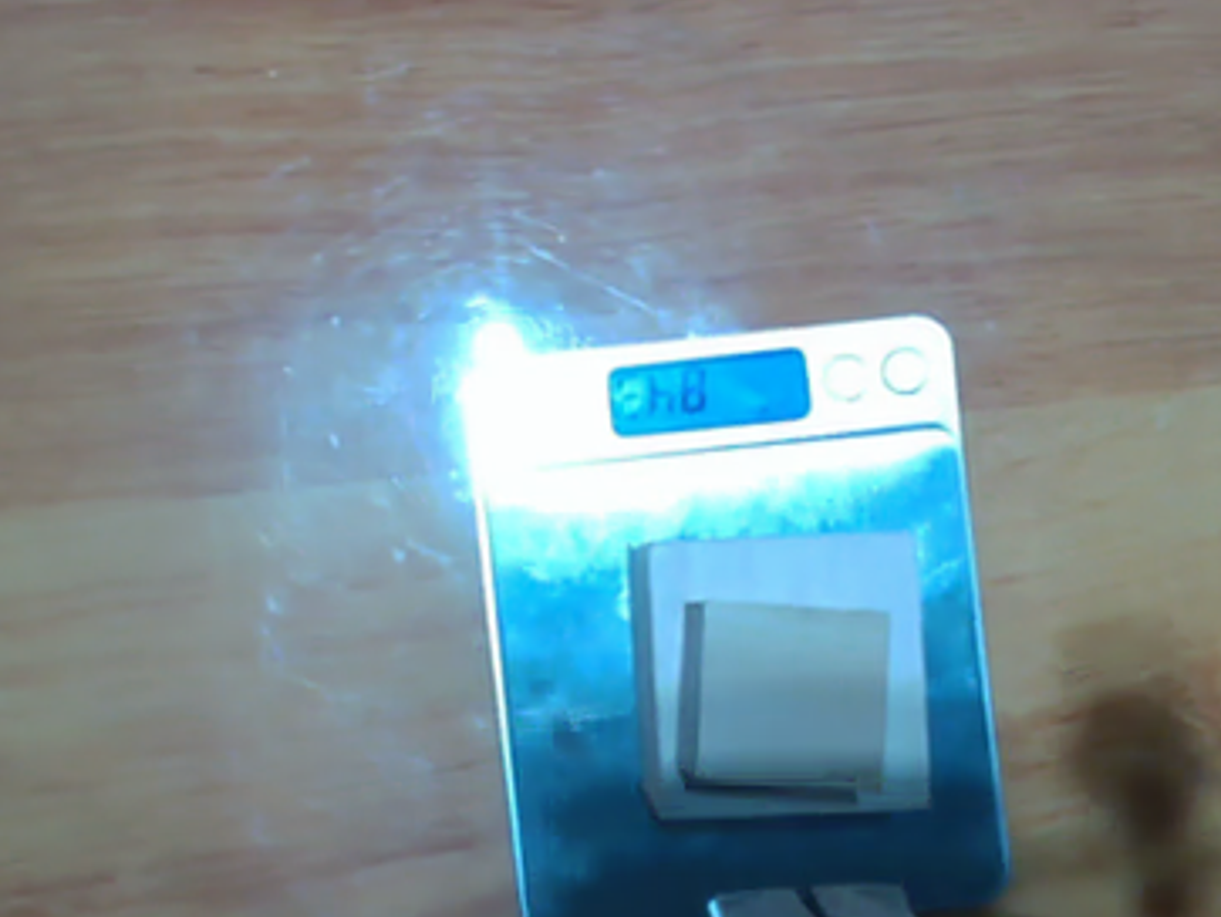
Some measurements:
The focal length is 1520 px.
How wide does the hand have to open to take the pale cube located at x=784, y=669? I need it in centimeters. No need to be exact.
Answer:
3 centimeters
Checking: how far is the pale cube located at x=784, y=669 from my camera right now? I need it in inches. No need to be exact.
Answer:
10 inches
